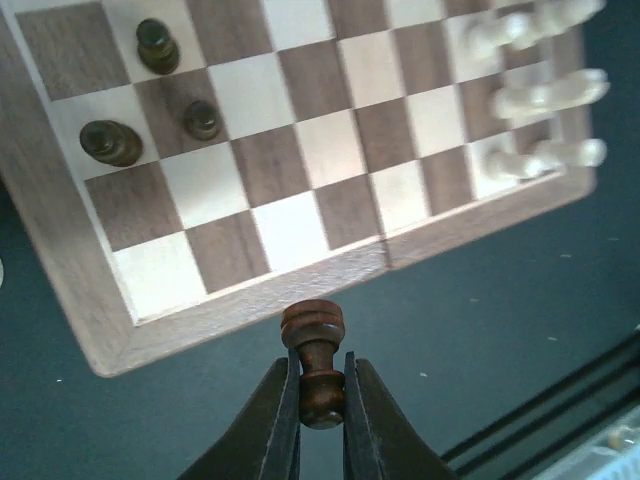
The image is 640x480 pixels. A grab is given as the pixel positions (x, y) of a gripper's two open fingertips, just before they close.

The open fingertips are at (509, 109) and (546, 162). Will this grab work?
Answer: No

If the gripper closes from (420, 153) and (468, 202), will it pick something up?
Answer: No

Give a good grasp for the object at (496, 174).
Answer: [[484, 186], [526, 150]]

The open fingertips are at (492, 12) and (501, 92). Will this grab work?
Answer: No

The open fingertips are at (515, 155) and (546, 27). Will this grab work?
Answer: No

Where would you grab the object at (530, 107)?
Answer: [[529, 128], [538, 63]]

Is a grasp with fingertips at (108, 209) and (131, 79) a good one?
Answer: Yes

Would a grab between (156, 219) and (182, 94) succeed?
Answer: No

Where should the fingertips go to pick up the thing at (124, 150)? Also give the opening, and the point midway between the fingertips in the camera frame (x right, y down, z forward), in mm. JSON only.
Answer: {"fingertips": [[105, 191], [134, 99]], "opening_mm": 36, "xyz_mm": [-76, -36, 146]}

